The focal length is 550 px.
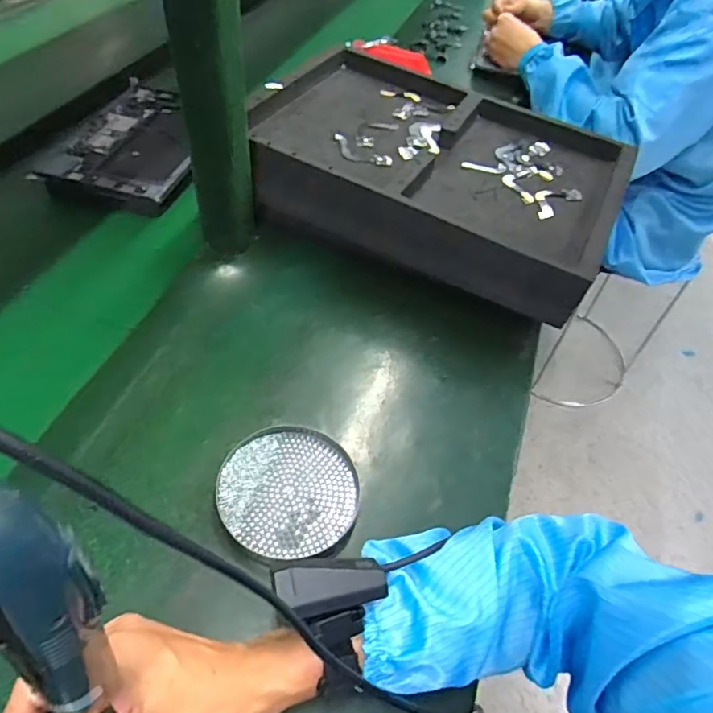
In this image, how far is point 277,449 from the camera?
18.64 inches

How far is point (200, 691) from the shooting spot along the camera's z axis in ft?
1.01

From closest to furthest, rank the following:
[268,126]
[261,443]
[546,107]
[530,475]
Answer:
1. [261,443]
2. [268,126]
3. [546,107]
4. [530,475]

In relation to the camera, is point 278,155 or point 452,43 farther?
point 452,43

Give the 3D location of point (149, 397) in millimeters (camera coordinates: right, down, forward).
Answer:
(-187, 37, 494)

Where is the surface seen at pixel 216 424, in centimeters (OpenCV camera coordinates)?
(-12.5, 6.1, 48.9)

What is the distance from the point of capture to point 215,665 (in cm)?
32.1

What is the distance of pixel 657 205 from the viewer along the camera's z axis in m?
1.05

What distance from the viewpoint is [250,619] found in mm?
406

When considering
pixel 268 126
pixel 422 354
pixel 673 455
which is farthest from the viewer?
pixel 673 455

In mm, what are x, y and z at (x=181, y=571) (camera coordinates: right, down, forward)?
(-130, 160, 406)

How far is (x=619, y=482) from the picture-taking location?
1458mm

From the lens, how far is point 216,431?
48.4 cm

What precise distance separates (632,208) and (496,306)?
0.68 m

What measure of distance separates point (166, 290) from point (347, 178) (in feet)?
0.73

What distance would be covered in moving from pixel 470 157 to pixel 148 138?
0.43 meters

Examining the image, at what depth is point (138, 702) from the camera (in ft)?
0.98

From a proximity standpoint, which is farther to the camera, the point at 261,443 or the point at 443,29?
the point at 443,29

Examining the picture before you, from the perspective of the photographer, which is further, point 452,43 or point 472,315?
point 452,43

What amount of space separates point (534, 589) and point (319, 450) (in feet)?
0.67

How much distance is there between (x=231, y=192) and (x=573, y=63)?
668 mm

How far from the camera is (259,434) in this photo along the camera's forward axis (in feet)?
1.56

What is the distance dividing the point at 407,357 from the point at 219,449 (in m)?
0.20
